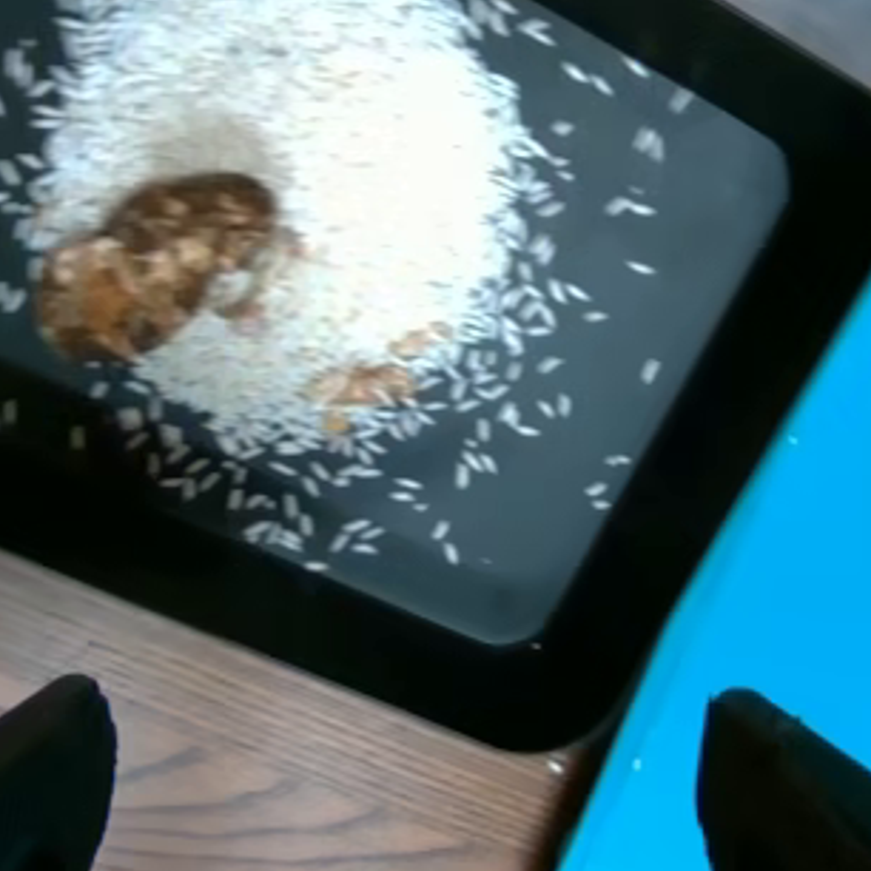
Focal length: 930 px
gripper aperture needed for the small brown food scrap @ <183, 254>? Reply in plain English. Width-wise, the small brown food scrap @ <183, 254> comes in at 3.3 cm.
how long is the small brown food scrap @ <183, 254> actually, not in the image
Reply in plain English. In the real world, the longest dimension of the small brown food scrap @ <183, 254> is about 6.3 cm.
